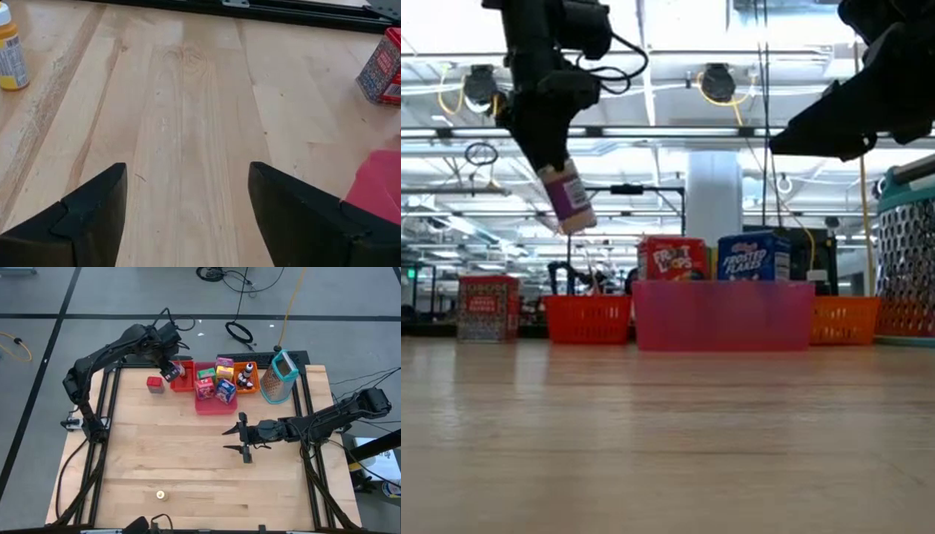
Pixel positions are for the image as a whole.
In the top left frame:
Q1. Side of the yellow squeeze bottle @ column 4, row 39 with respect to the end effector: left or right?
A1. Left.

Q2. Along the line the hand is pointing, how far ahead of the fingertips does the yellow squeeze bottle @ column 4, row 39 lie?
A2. About 23.6 centimeters.

